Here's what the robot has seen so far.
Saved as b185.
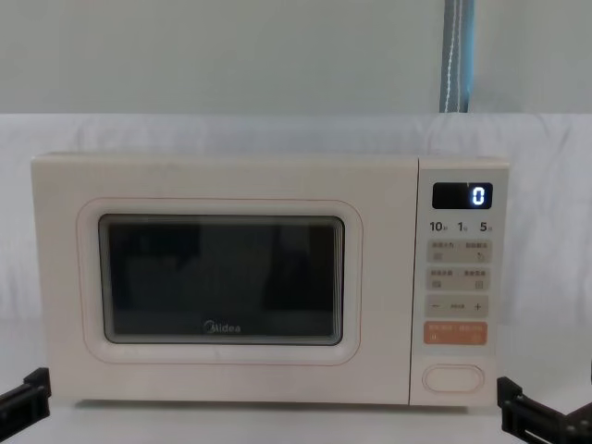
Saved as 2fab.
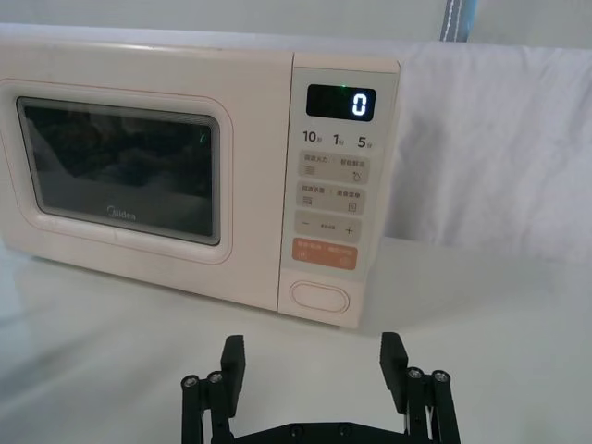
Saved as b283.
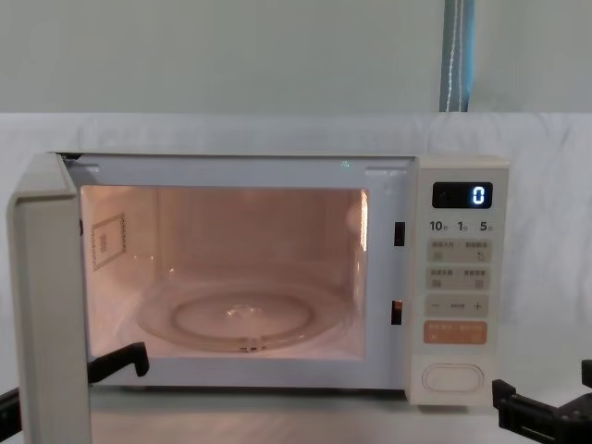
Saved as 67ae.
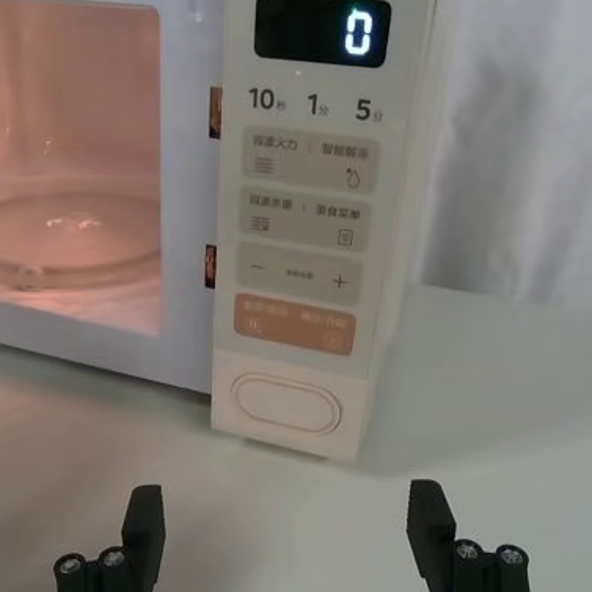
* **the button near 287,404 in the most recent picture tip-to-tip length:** 57 millimeters
